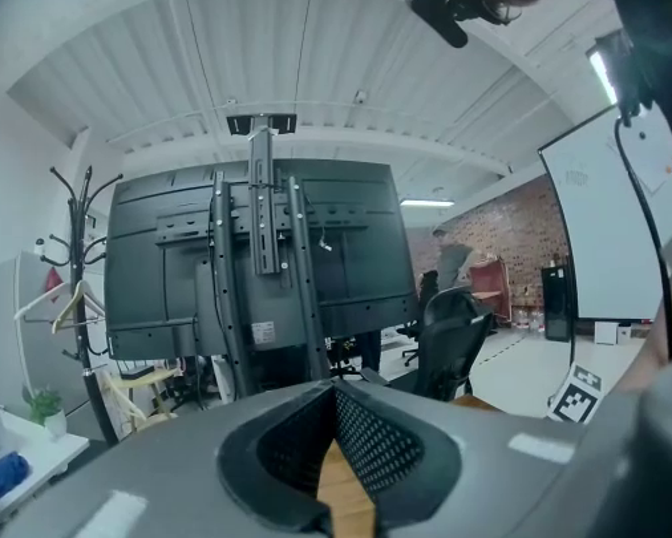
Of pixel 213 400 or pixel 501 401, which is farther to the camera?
pixel 213 400

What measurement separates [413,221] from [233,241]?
12.690 feet

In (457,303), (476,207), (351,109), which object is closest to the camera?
(457,303)

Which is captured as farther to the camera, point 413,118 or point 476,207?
point 476,207

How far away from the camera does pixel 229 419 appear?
0.207 feet

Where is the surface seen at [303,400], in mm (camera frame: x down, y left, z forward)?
(63, 16, 84)

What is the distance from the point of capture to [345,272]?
68.1cm

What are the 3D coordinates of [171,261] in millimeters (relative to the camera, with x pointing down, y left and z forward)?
(-35, 529, 547)

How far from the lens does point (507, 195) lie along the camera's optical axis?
2968 millimetres

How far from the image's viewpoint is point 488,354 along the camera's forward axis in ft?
7.30

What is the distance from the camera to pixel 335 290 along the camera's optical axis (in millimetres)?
660

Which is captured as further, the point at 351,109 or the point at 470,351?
the point at 351,109

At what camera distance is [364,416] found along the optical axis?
0.250ft

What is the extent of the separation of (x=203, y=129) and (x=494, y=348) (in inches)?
180.21

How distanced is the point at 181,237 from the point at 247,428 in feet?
2.05

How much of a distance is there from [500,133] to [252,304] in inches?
140.35

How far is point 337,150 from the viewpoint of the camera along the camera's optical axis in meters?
2.34

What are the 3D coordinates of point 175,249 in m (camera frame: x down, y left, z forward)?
(-0.074, 0.519, 0.556)

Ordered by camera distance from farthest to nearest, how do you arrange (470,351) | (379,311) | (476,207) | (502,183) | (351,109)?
(476,207), (502,183), (351,109), (470,351), (379,311)

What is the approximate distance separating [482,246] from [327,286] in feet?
13.68

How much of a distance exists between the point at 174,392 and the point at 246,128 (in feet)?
9.79

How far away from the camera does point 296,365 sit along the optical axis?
970 millimetres

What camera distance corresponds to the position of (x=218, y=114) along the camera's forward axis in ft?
4.94
